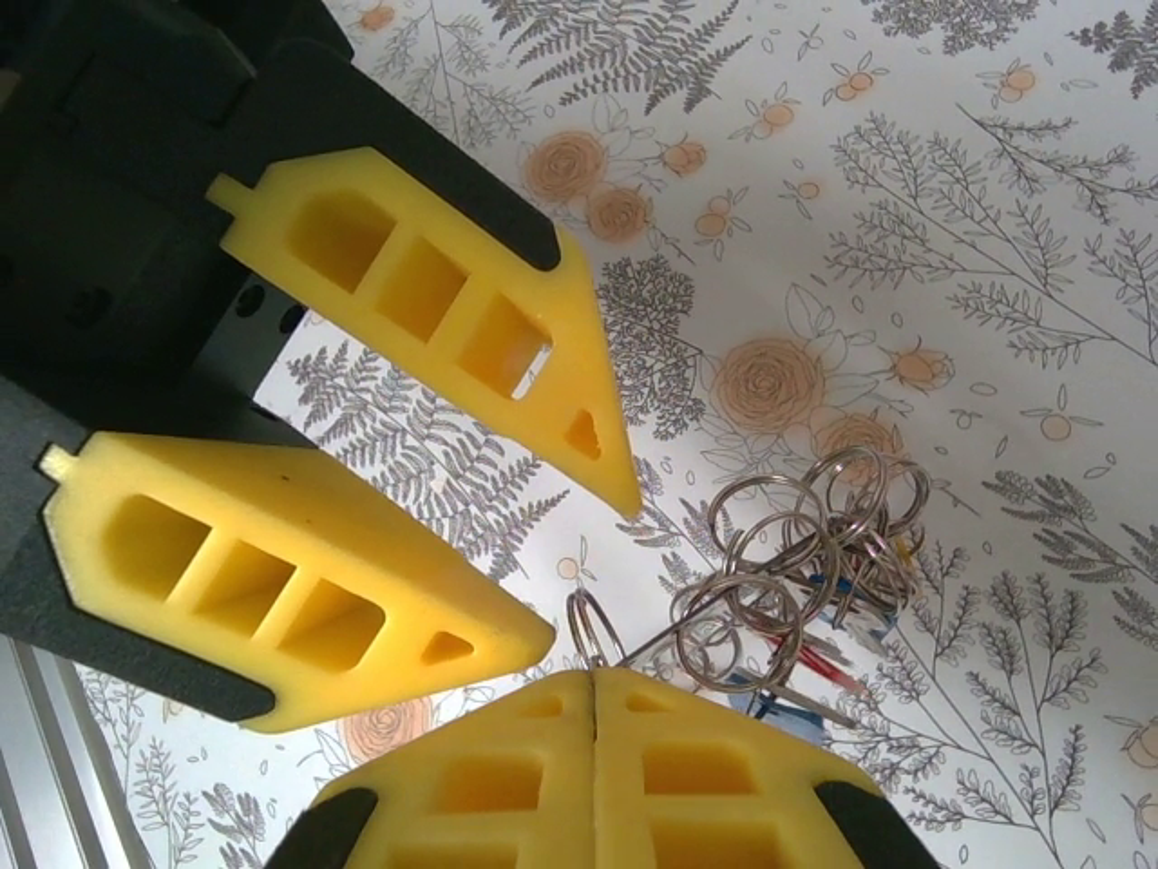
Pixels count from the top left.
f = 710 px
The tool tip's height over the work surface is 16.4 cm.
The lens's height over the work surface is 26.1 cm.
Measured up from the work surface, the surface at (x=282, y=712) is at 17.6 cm.
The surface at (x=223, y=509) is 19.2 cm above the work surface.
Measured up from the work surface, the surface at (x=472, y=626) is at 17.1 cm.
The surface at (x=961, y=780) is 0.0 cm above the work surface.
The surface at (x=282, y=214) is 20.4 cm above the work surface.
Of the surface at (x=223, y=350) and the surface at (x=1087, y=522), the surface at (x=223, y=350) is higher.
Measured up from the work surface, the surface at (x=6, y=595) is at 19.8 cm.
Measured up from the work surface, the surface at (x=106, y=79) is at 21.6 cm.
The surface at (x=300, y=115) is 20.8 cm above the work surface.
